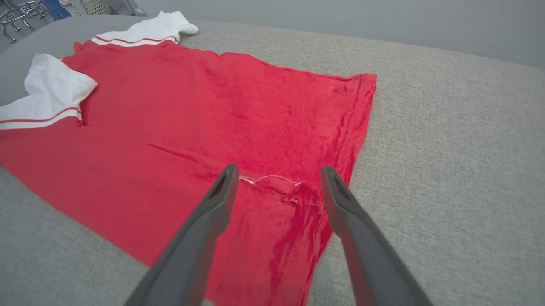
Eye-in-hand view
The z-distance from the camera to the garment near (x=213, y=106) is 228 mm.
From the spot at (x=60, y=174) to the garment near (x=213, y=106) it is 170 mm.
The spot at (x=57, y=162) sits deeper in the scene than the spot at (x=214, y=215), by 137 mm.
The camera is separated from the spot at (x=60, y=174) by 207 mm.
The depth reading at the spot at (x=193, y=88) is 248 mm.
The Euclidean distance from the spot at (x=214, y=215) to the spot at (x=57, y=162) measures 247 mm.
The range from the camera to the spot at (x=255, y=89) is 235 mm.
